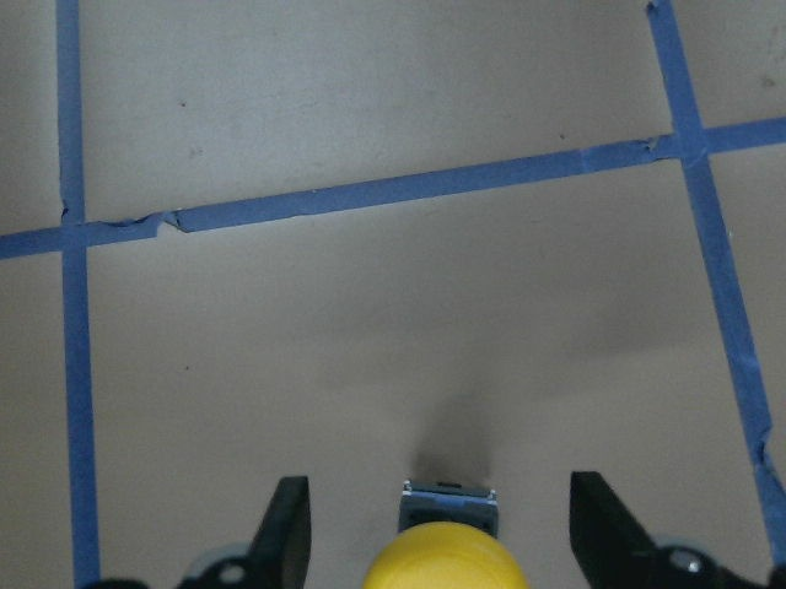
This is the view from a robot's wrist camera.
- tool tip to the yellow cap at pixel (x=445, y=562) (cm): 3
